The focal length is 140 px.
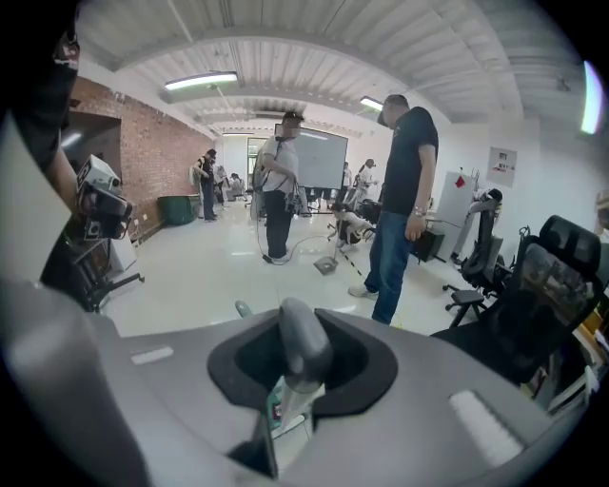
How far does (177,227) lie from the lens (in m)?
2.47

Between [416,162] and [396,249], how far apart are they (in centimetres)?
49.7

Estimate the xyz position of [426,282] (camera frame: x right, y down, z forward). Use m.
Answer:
(1.531, 0.516, 1.490)

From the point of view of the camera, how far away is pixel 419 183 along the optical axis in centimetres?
60.2

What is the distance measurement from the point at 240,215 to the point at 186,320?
2951 mm

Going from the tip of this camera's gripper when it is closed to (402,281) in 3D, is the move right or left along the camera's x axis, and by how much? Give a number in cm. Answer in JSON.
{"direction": "right", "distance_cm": 60.4}

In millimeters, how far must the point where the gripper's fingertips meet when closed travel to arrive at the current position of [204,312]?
1303

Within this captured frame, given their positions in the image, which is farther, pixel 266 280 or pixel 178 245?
pixel 178 245

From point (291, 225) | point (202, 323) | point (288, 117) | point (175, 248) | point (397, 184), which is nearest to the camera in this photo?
point (397, 184)

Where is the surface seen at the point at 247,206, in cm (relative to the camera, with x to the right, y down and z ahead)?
(-187.1, -110.8, 431.7)

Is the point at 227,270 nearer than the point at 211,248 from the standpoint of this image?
Yes

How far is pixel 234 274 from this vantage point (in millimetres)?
1443

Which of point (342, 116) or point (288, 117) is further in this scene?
point (342, 116)

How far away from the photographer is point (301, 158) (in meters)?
2.01

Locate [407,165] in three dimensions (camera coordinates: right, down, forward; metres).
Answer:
(0.545, -0.409, 0.631)

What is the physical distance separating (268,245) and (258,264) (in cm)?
26.1

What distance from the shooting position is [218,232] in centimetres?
239.2

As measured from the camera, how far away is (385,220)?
32.02 inches

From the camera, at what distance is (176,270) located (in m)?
1.34

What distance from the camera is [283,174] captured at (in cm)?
129.0

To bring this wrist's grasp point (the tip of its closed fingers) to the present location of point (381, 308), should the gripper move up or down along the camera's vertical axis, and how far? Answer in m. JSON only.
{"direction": "down", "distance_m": 0.392}

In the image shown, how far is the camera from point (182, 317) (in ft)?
2.84

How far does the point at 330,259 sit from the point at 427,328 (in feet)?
4.15

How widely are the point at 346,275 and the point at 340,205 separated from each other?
94.3 cm

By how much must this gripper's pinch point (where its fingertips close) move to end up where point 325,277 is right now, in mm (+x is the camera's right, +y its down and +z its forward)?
(216, 337, 1432)

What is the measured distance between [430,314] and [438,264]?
131.4 centimetres

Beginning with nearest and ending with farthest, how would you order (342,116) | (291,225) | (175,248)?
(175,248), (291,225), (342,116)
